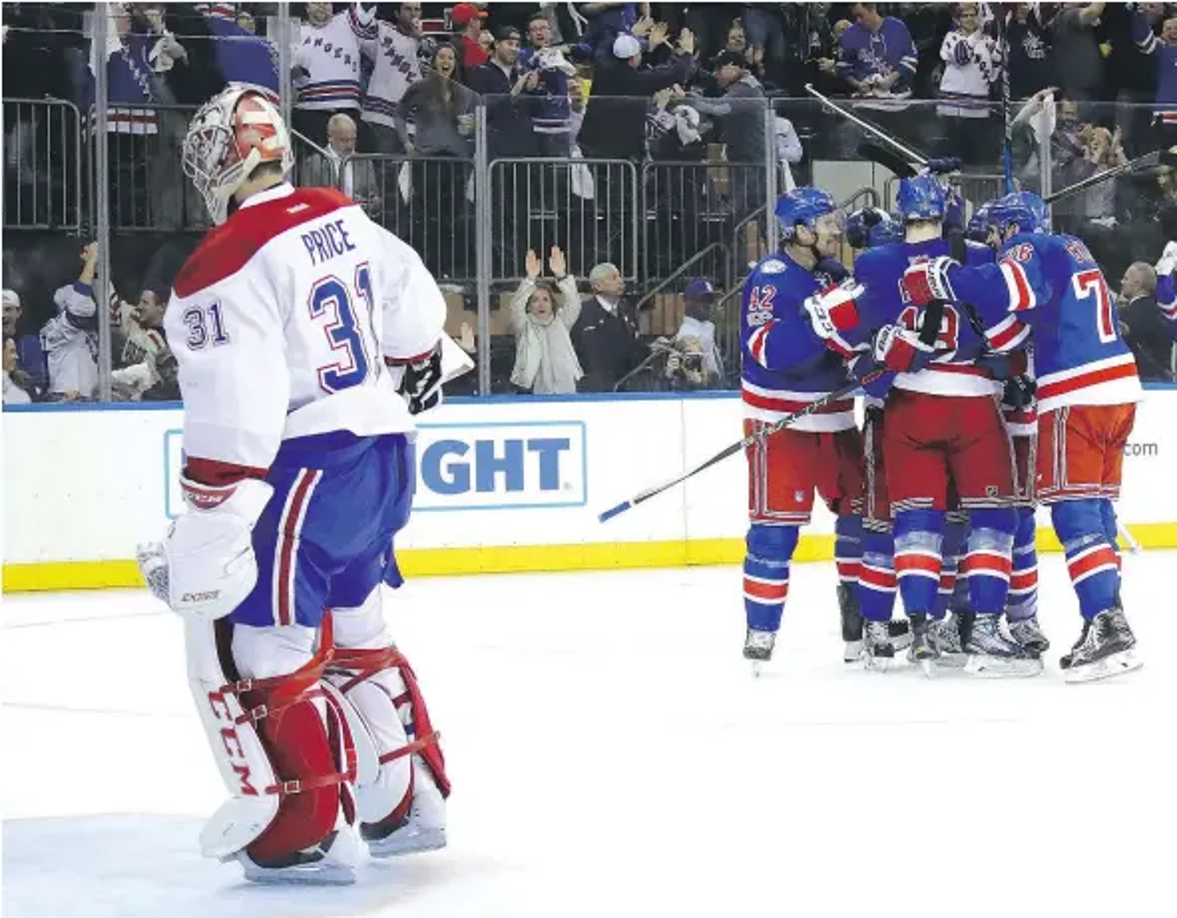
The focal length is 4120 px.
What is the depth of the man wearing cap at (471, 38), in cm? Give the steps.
Edges: (461, 3), (475, 68)
Physical size ≈ 36.1 cm
Size in the image = sqrt((475 - 461)^2 + (68 - 3)^2) = 66 px
Distance from the camera = focal length * physical size / size in the image = 4120 * 36.1 / 66 = 2253.5 cm
